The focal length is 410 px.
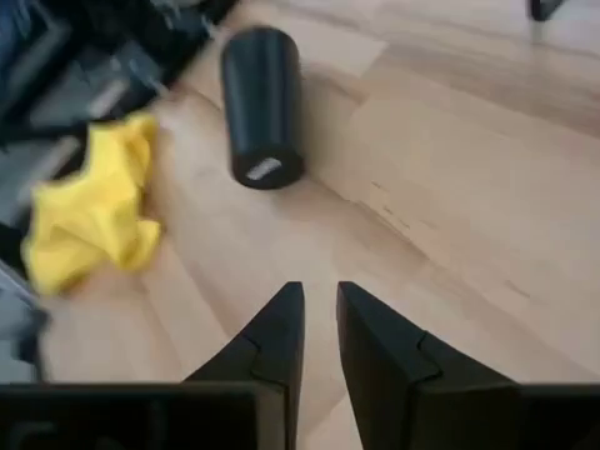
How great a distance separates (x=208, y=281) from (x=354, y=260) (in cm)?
13.8

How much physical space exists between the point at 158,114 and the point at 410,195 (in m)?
0.408

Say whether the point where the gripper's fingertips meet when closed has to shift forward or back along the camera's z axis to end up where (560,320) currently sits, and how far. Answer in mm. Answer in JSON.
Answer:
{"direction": "forward", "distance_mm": 97}

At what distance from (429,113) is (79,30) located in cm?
85.3

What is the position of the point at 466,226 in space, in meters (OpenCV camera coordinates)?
(0.103, 0.001, 0.254)

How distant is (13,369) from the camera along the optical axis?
1.512 ft

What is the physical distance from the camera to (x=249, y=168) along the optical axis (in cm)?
31.3

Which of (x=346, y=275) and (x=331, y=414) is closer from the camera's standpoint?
(x=331, y=414)

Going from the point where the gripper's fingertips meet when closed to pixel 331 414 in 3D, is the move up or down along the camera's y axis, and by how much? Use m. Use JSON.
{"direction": "down", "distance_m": 0.095}

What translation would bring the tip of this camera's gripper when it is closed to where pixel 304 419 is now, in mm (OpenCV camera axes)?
(-4, 102, 141)

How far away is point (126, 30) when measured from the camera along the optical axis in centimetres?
52.2

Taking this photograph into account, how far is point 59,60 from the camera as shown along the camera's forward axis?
2.805 ft

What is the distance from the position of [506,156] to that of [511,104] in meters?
0.042

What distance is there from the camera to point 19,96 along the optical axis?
83.9 centimetres

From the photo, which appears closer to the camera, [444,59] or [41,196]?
[444,59]

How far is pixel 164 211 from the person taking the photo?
43.8 cm

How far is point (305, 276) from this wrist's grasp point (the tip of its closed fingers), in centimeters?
19.2

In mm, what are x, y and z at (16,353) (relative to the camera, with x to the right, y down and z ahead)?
(-335, 152, 462)

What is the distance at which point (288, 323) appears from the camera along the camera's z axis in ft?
0.260

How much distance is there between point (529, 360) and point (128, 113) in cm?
56.5

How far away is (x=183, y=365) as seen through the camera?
1.058 feet

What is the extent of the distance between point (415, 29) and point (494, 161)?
164 mm

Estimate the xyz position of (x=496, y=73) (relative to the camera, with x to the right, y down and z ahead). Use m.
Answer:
(0.141, -0.109, 0.294)

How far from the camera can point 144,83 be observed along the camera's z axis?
576 millimetres

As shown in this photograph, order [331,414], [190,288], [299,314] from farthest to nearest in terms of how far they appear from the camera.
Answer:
[190,288], [331,414], [299,314]

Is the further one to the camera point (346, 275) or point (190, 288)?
point (190, 288)

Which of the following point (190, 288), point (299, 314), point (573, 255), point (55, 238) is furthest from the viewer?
point (55, 238)
